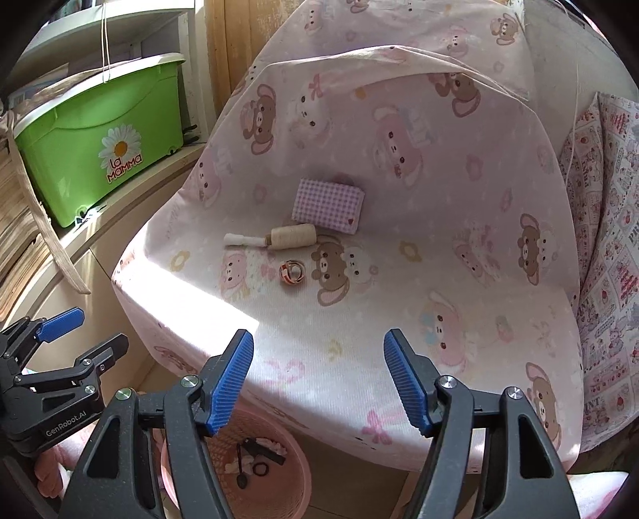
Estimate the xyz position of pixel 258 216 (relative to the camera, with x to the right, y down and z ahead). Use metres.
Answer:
(-0.078, -0.068, 0.306)

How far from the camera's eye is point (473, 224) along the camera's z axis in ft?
0.79

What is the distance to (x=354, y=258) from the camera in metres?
0.26

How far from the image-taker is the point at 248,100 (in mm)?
259

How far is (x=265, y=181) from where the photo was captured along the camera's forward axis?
0.31 metres

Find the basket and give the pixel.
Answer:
(300, 479)

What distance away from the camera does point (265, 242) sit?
0.26m

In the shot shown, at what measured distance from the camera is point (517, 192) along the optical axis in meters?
0.20

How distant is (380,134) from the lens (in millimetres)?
224

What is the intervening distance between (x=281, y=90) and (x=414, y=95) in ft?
0.53

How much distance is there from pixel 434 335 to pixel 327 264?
12.6cm

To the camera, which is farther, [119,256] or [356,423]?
[119,256]

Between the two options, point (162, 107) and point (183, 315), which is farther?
point (162, 107)

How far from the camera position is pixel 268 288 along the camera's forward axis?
228mm

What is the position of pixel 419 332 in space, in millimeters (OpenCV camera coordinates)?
(86, 54, 191)

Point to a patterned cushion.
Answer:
(607, 240)

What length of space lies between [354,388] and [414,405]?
0.10 m

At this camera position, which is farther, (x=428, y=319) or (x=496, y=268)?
(x=496, y=268)

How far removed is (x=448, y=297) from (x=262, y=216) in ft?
0.78
